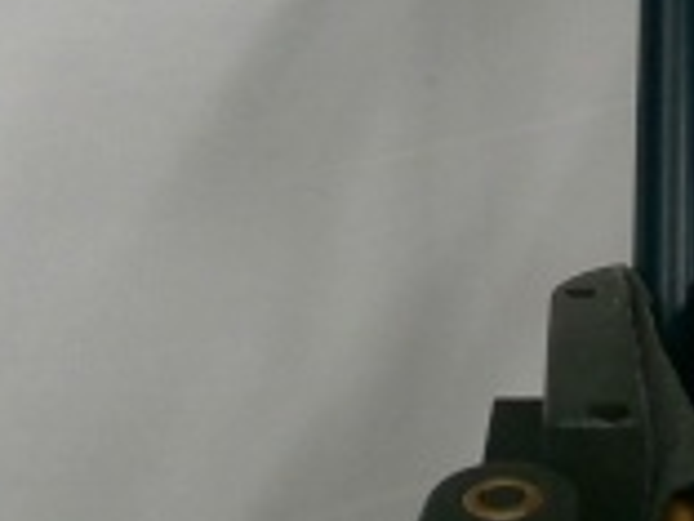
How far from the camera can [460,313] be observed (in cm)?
16.7

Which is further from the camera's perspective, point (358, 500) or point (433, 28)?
point (433, 28)

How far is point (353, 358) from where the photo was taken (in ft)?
0.545

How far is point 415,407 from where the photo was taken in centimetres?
16.3

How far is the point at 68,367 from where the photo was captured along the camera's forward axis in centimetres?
16.9

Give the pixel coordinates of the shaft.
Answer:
(669, 37)

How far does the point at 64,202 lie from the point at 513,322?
0.078m

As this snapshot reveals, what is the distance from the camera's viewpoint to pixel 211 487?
0.531ft

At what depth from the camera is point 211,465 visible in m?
0.163

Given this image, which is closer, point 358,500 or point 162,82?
point 358,500

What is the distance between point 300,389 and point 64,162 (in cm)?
5.6

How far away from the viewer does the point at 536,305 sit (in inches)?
6.55

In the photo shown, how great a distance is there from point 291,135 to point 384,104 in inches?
0.68

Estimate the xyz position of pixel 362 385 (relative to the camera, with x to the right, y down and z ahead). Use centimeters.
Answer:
(0.3, 2.1, 16.5)

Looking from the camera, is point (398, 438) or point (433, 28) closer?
point (398, 438)

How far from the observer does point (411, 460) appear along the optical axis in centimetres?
16.1

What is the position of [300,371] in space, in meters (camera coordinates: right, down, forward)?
(-0.007, 0.019, 0.166)
